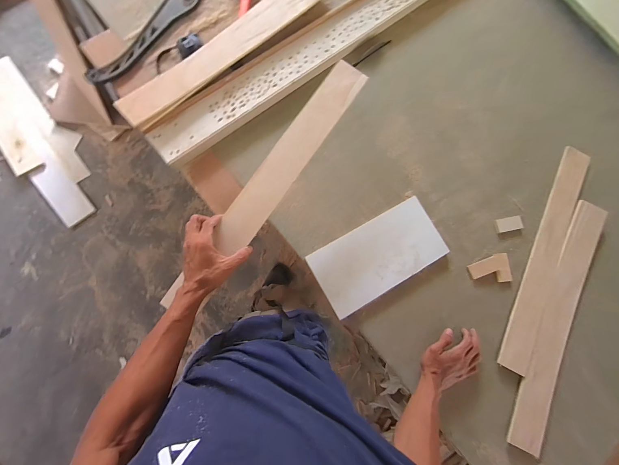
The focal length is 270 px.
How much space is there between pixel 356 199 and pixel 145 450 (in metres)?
0.595

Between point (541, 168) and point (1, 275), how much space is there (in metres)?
2.174

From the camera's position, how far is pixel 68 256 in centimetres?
133.8

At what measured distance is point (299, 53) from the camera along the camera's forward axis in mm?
717

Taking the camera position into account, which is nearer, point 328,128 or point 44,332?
point 328,128

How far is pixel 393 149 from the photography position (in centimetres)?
72.2

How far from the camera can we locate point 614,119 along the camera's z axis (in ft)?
2.937

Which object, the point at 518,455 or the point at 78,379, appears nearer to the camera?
the point at 518,455

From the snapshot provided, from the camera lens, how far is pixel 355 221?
686 mm

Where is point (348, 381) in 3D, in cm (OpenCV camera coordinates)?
(20.0, 76.1, 139.1)

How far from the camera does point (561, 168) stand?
0.750 meters

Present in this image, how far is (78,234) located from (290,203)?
1282 mm

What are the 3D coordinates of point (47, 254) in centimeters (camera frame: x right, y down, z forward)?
(-127.9, 10.8, 132.9)

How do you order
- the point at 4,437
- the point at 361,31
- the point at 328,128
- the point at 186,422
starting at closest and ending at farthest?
the point at 186,422 → the point at 328,128 → the point at 361,31 → the point at 4,437

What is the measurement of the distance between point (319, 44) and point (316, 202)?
1.410 feet

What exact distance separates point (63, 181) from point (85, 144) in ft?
0.725

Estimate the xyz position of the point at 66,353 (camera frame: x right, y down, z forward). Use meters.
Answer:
(-1.117, 0.555, 1.250)

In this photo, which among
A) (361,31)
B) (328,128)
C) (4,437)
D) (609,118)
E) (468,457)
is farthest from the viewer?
(4,437)

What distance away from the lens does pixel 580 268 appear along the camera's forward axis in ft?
2.253

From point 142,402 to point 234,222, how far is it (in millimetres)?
307

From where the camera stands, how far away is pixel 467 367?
0.600m

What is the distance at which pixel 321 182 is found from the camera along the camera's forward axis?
0.691 m

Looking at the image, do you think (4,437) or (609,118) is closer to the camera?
(609,118)
